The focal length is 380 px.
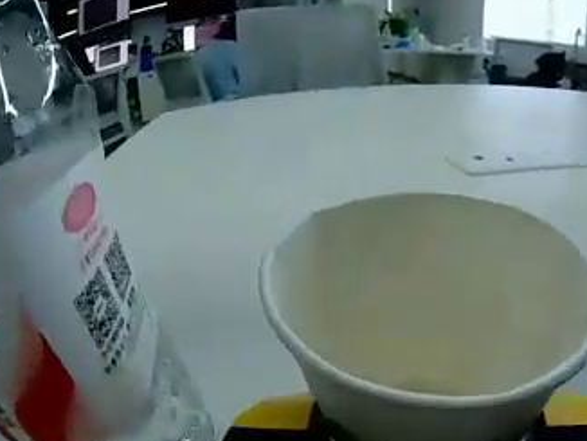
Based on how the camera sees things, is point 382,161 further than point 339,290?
Yes

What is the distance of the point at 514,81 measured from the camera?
2.161 m

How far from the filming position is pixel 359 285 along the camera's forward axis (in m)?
0.108

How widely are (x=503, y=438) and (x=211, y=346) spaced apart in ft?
0.465

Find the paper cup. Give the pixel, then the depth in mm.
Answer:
[431, 341], 112 mm

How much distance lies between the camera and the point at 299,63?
3.519 ft

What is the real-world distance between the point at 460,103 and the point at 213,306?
600mm

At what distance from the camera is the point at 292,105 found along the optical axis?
69.1 cm

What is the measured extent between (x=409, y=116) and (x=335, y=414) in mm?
526

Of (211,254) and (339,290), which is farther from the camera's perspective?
(211,254)

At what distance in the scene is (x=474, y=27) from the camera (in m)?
3.744

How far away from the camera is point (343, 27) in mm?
1057

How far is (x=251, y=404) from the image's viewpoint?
0.142 meters

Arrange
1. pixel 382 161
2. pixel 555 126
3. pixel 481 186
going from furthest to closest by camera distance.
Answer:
1. pixel 555 126
2. pixel 382 161
3. pixel 481 186

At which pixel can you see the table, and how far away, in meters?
(397,152), 0.392 meters

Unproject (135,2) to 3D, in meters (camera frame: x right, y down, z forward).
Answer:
(-2.647, -3.156, 4.751)

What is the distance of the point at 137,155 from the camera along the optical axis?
52.2 centimetres

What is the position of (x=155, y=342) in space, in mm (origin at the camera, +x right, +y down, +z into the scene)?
(-36, 29, 87)

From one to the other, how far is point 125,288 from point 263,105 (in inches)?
27.30
